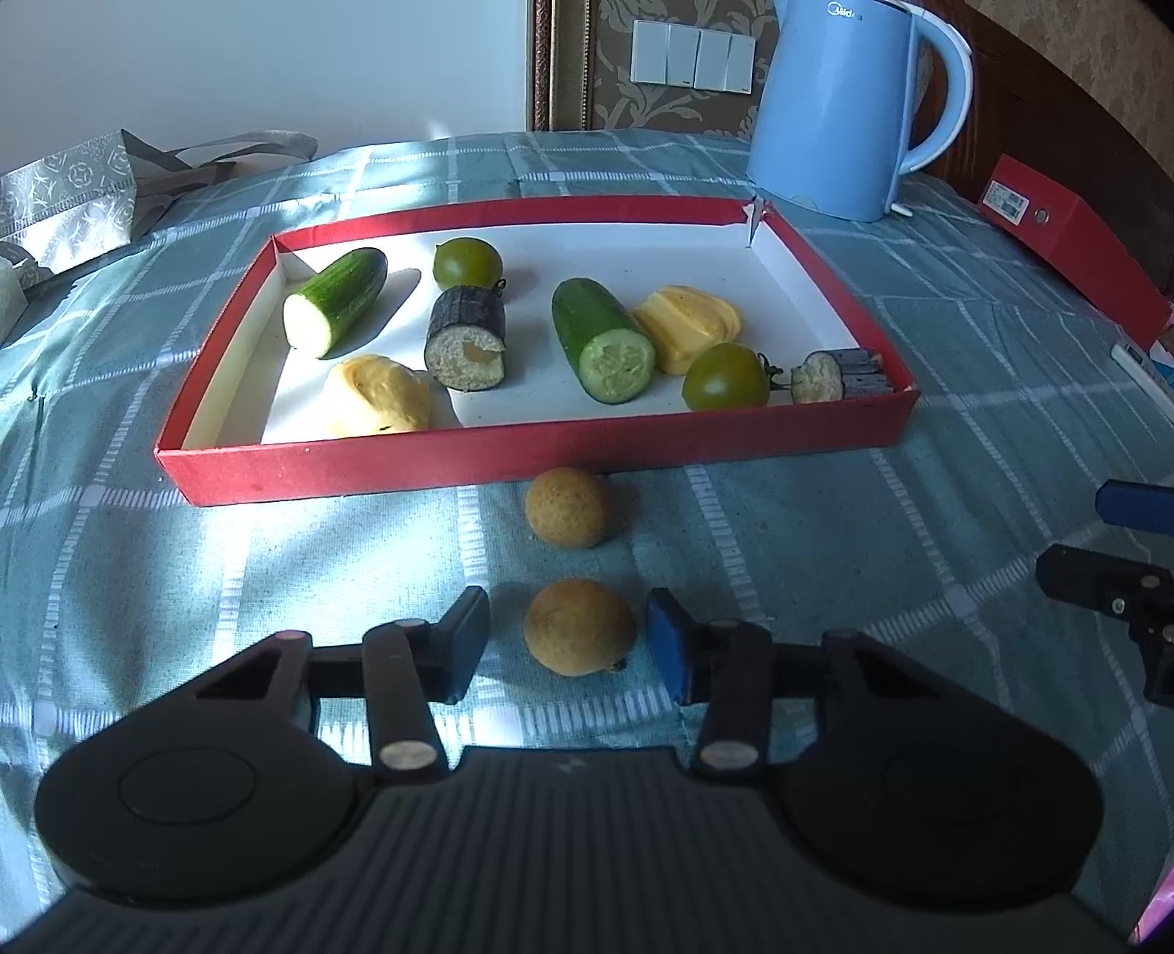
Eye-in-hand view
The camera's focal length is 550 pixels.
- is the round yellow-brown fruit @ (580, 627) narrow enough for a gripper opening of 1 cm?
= no
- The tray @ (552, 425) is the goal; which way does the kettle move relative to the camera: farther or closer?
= closer
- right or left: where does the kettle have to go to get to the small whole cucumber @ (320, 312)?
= left
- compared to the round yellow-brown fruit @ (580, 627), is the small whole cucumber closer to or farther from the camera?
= farther
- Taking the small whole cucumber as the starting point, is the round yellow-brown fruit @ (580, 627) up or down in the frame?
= down
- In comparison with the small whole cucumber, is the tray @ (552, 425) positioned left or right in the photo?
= right
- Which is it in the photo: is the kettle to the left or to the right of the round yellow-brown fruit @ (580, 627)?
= right
